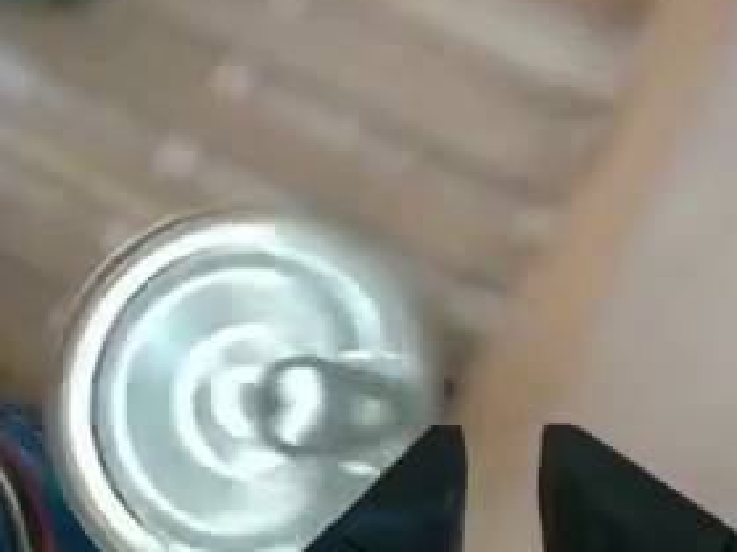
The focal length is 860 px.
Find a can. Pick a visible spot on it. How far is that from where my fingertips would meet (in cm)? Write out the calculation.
Where the fingertips would meet: at (488, 465), depth ~ 11.0 cm
Can: at (252, 365), depth ~ 16.7 cm
Forward = object depth - fingertip depth = 16.7 - 11.0 = 5.7 cm
Right of the fingertips ~ -4.1 cm
Down from the fingertips ~ -0.9 cm
Total distance = sqrt(forward**2 + right**2 + down**2) = sqrt(5.7**2 + (-4.1)**2 + (-0.9)**2) = 7.1 cm
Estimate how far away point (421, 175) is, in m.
0.21
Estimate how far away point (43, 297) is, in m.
0.23
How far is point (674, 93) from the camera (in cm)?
19.4
